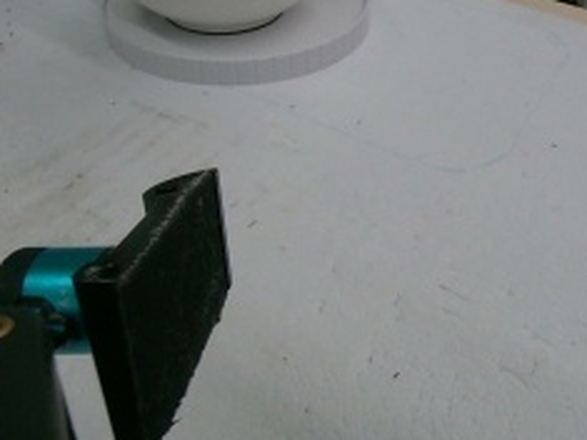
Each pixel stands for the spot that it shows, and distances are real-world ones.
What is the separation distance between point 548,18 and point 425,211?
8.81 inches

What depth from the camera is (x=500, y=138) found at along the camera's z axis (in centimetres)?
26.2

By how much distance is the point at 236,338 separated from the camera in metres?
0.191

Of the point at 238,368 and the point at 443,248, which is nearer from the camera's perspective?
the point at 238,368

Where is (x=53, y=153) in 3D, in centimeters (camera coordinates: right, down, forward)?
(-11.0, -3.1, 27.2)

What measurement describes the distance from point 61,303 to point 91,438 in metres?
0.102

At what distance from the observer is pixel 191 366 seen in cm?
9.5

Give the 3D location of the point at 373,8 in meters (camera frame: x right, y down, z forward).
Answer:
(0.057, -0.146, 0.375)

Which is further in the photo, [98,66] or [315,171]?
[98,66]

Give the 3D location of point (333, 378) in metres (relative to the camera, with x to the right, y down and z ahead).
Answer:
(0.014, 0.052, 0.176)

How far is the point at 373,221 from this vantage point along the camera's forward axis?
0.227 metres

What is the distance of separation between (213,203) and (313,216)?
12.4cm

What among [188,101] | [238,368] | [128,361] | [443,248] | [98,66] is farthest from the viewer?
[98,66]

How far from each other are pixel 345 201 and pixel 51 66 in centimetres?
20.0

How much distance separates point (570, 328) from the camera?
181 mm

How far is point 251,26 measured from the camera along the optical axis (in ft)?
1.052

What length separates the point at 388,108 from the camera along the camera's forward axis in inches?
11.27

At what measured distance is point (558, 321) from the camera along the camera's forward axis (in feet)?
0.604

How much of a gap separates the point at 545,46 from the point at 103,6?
27.8cm

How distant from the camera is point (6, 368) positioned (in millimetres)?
65

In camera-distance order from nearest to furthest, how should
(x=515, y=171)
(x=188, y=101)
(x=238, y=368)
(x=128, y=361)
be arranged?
(x=128, y=361) → (x=238, y=368) → (x=515, y=171) → (x=188, y=101)

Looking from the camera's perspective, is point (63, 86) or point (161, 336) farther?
point (63, 86)

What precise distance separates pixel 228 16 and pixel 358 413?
226mm
